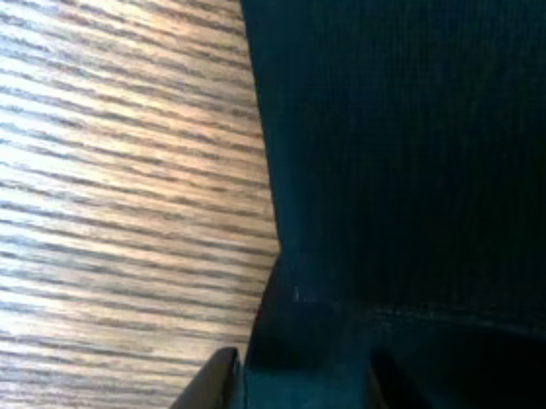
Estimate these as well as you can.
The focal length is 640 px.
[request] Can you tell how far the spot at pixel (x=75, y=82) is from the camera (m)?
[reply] The camera is 0.087 m from the spot at pixel (x=75, y=82).
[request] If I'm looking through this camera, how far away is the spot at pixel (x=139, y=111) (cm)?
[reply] I'd say 9.0 cm.
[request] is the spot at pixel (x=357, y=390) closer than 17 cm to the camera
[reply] Yes
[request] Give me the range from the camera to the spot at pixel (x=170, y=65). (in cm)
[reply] I'd say 8.8 cm.
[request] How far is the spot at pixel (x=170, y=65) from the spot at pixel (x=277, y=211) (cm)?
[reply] The distance is about 2.7 cm.
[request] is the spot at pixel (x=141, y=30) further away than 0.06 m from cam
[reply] Yes
